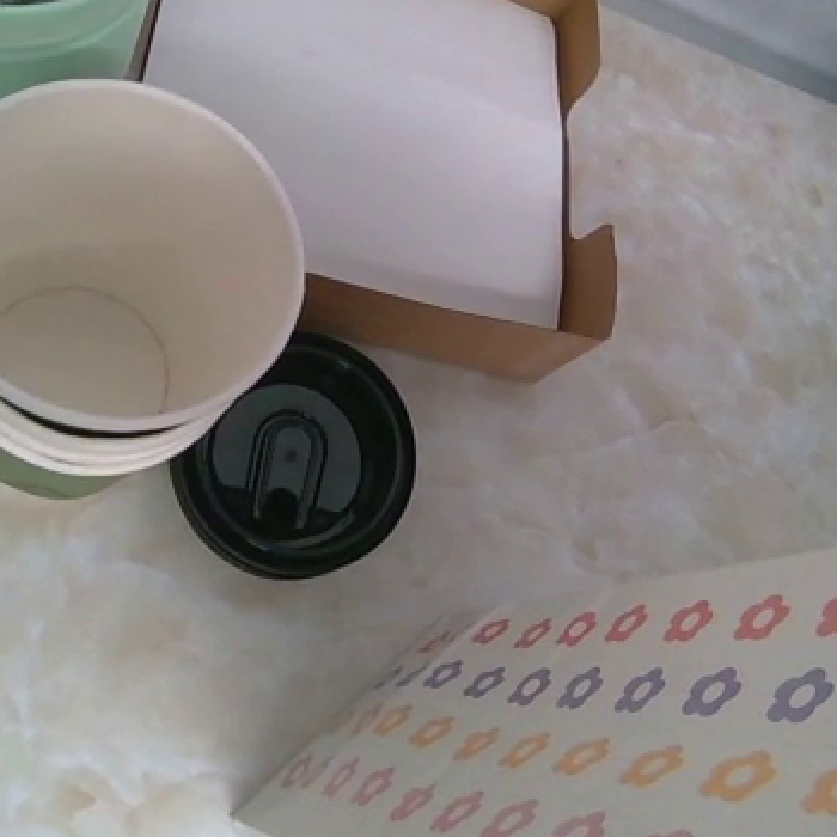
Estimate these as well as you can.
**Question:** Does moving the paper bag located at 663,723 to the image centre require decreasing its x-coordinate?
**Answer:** Yes.

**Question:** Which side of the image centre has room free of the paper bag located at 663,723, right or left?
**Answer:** Left.

